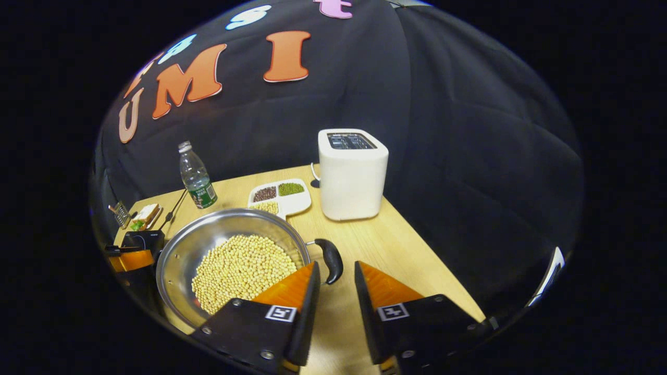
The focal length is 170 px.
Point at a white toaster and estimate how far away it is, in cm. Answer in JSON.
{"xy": [353, 152], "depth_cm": 24.7}
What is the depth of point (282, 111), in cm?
51.1
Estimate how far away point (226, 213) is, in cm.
24.0
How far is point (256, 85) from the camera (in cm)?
41.5
